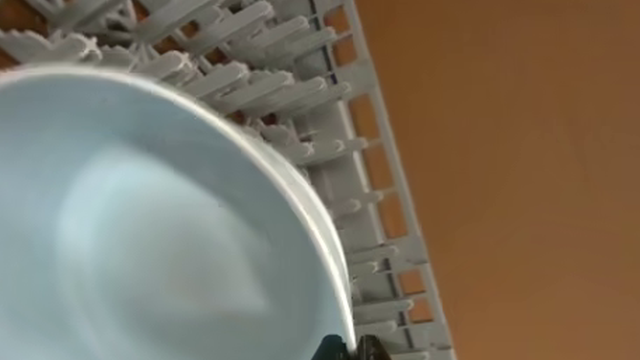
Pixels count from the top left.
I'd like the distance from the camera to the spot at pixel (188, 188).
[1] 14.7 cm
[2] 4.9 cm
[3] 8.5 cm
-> 1
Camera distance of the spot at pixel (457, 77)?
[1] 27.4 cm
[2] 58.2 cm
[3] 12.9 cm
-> 2
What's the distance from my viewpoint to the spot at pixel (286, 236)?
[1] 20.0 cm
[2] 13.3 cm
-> 2
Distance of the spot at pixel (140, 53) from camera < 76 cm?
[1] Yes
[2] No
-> 1
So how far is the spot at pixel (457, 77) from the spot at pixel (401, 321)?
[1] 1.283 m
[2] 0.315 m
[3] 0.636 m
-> 2
